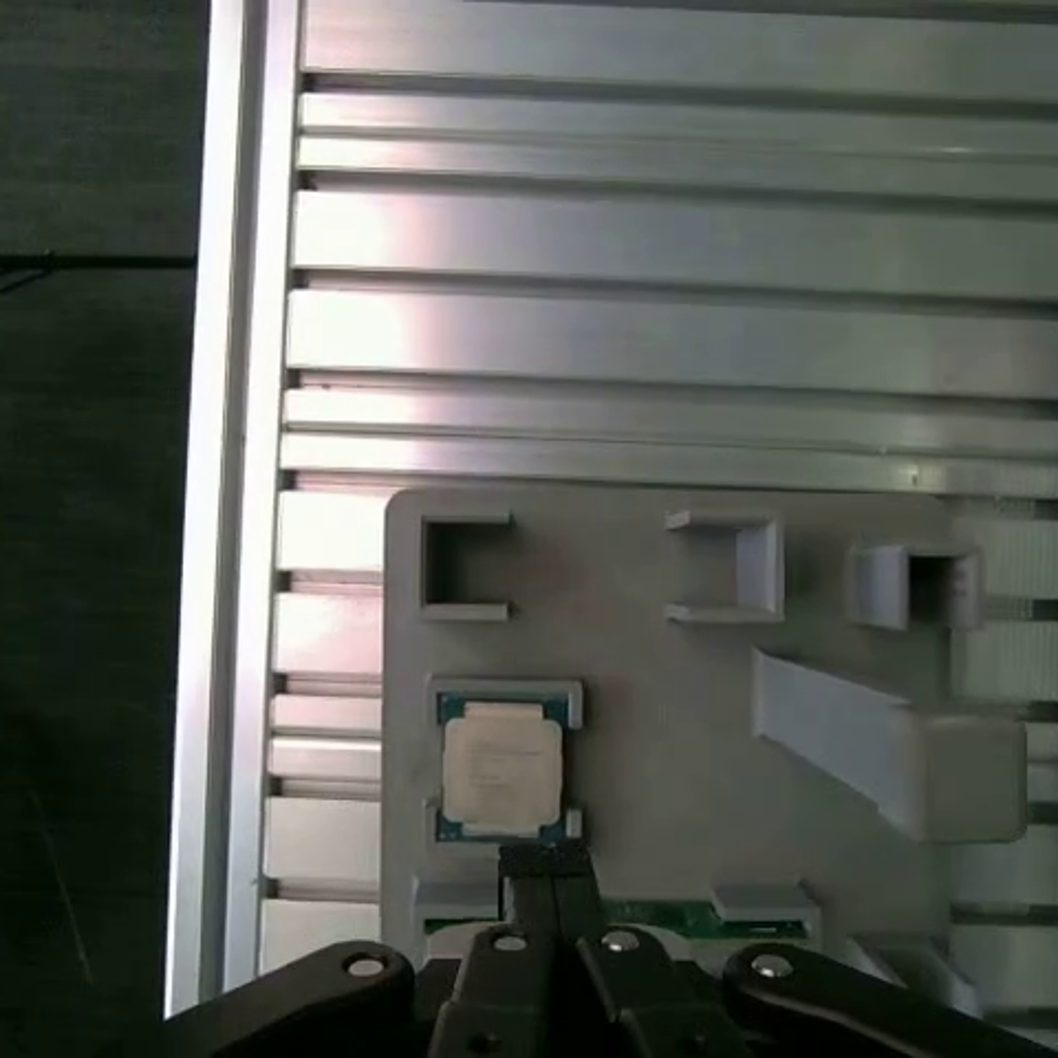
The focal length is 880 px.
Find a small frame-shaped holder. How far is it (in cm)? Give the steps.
Position in the image: (902, 585)
Opposite edges: (847, 586), (981, 586)
Apparent size = 981 − 847 = 134 px
Physical size ≈ 4.7 cm
Depth = focal length × physical size / apparent size = 880 × 4.7 / 134 = 30.9 cm
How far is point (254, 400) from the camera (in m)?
0.343
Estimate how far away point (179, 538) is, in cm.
118.4
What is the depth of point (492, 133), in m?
0.346
